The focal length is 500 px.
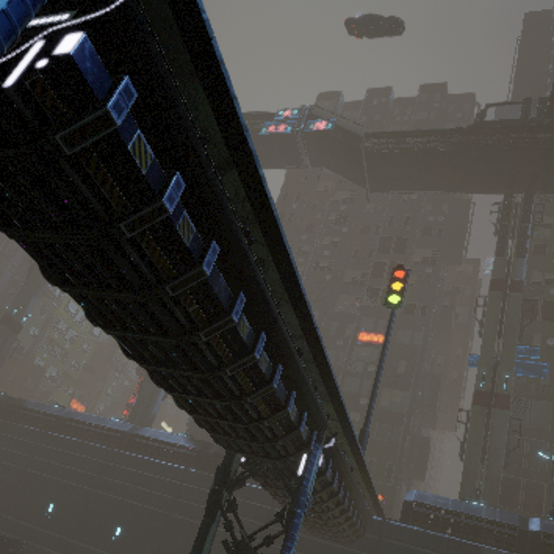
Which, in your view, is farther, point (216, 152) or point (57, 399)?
point (57, 399)

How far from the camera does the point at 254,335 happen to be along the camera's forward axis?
32.3 feet

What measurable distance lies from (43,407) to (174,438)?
463 inches

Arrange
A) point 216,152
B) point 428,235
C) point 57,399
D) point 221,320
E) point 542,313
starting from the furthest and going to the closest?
point 57,399 > point 428,235 > point 542,313 > point 221,320 > point 216,152

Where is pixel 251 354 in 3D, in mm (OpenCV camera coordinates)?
(-514, 1559, 9620)

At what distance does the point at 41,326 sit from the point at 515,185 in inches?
2198

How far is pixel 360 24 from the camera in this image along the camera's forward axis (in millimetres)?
42578

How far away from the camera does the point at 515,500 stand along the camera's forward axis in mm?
32140

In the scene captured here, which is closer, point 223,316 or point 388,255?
point 223,316

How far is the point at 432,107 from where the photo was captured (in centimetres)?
5912

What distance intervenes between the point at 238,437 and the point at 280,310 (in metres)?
4.33

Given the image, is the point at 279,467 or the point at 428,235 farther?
the point at 428,235

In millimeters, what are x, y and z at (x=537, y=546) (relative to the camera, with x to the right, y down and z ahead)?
(12440, 12927, 22544)

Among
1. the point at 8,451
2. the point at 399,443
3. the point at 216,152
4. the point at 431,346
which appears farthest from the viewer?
the point at 431,346

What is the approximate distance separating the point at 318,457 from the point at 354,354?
92.7 feet

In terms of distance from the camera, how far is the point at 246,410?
1134 centimetres

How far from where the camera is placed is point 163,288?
762cm

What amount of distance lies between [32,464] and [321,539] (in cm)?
2057

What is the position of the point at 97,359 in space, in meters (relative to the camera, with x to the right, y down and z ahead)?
(-27.24, 12.76, 73.85)

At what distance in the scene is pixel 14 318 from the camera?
47252mm

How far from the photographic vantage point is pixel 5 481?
3199 centimetres

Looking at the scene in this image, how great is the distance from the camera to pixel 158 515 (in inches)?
1085

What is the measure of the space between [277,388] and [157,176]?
614 cm
